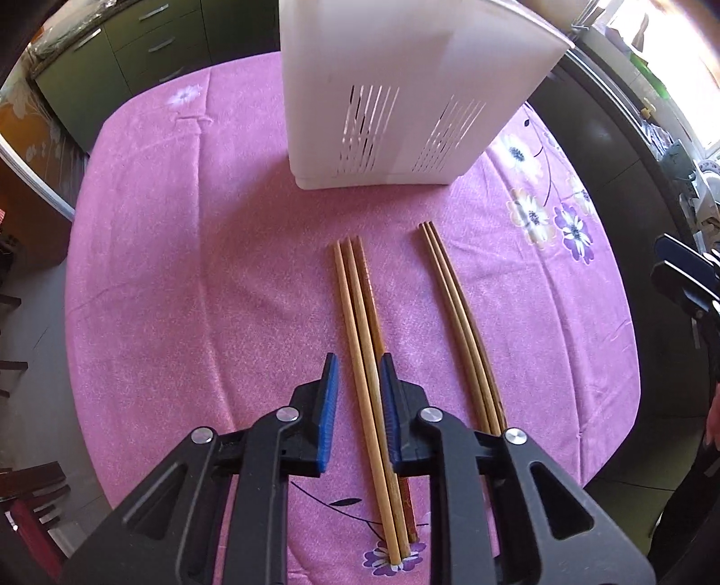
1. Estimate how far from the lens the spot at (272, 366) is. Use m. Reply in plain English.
The spot at (272, 366) has a depth from the camera of 0.159 meters.
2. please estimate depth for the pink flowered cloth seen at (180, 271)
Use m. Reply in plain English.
The scene depth at the pink flowered cloth seen at (180, 271) is 0.162 meters.
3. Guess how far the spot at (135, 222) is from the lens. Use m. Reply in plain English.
The camera's distance to the spot at (135, 222) comes out to 0.164 meters.
